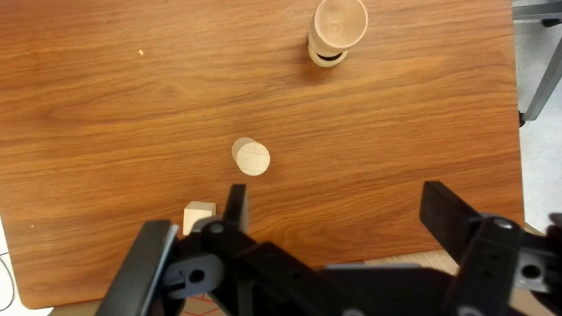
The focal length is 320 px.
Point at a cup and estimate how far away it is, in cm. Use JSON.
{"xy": [338, 26], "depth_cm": 27.6}
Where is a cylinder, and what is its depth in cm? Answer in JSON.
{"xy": [253, 159], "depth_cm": 29.0}
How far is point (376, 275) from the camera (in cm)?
9.2
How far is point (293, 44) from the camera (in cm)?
34.1
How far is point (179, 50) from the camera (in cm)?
33.8
